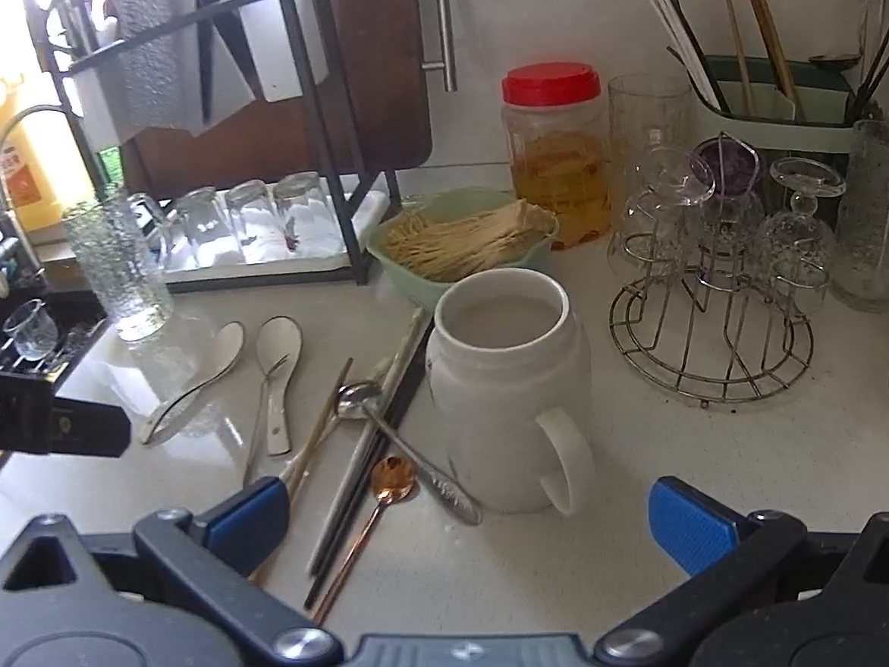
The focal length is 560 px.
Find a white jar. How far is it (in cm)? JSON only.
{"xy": [509, 359], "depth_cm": 25.8}
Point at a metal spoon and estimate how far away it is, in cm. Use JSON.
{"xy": [357, 400], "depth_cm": 41.2}
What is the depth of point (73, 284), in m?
0.681
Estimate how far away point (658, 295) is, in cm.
46.2
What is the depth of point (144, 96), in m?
0.445
